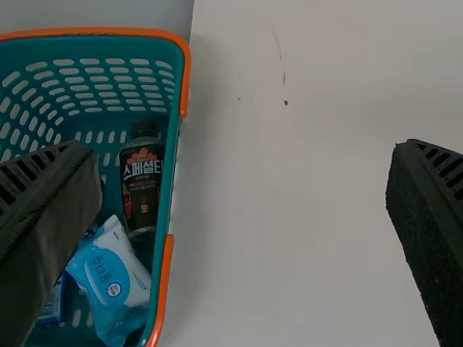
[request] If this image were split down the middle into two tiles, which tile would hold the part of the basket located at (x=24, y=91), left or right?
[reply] left
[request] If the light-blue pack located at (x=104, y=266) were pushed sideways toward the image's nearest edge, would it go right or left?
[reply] left
